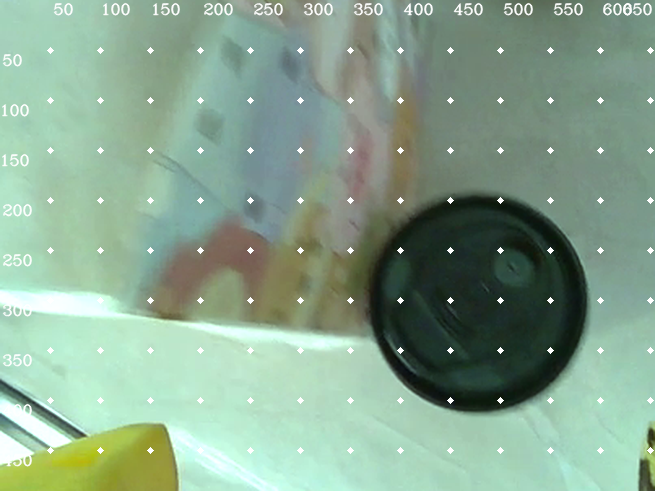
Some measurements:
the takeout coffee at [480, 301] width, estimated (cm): 8.5
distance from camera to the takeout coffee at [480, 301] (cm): 24.8
